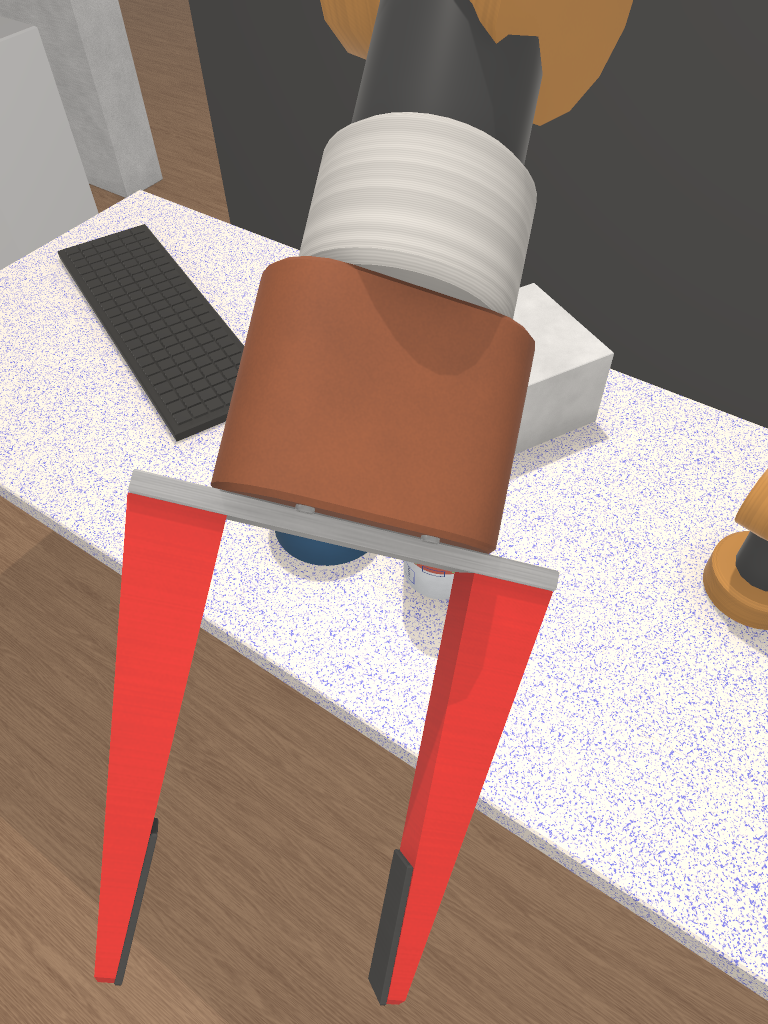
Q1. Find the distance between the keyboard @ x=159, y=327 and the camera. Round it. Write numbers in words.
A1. ninety-three centimetres

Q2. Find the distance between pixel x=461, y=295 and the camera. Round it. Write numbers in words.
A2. twenty centimetres

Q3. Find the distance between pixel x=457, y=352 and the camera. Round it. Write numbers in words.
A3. twenty centimetres

